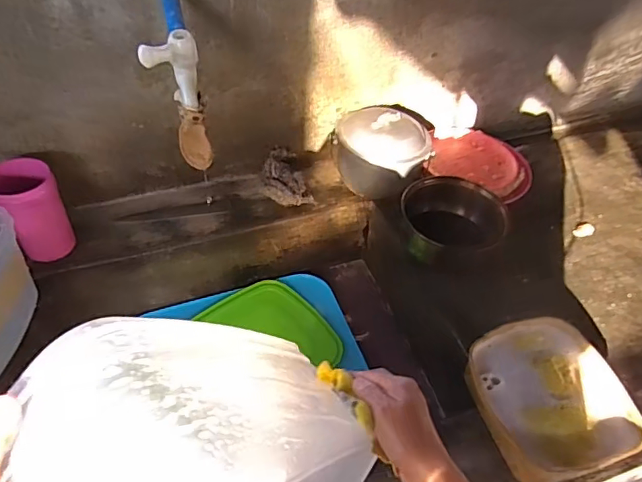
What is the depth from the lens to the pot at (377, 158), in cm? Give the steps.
Edges: (335, 153), (433, 153)
Physical size across the line of sight ≈ 17.5 cm
Size in the image = 433 − 335 = 98 px
Focal length ≈ 510 px
Distance from the camera = focal length × physical size / size in the image = 510 × 17.5 / 98 = 91.1 cm
